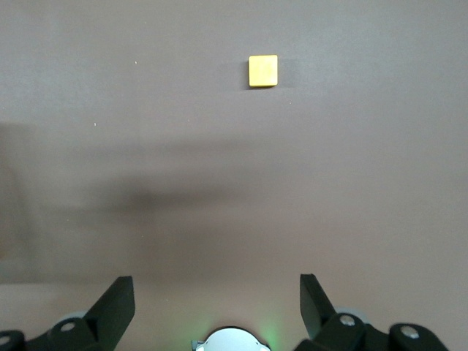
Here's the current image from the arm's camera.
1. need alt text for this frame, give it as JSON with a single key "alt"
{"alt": "Wrist camera view of a small yellow block on a plain grey-brown surface, with black gripper fingers at the bottom edge"}
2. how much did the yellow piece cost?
Can't tell from the photo.
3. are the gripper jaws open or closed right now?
The gripper jaws are open, with a wide gap between them.
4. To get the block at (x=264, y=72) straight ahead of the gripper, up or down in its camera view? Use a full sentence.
To be aimed dead at the block at (x=264, y=72), I should move in my camera view up.
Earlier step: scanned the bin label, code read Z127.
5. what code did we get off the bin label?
Z127
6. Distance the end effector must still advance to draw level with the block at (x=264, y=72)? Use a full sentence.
The axial distance from the jaws to the block at (x=264, y=72) is 35.7 cm.
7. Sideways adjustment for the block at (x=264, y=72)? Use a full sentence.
The left/right gap between the gripper fingers and the block at (x=264, y=72) measures 6.4 cm right.
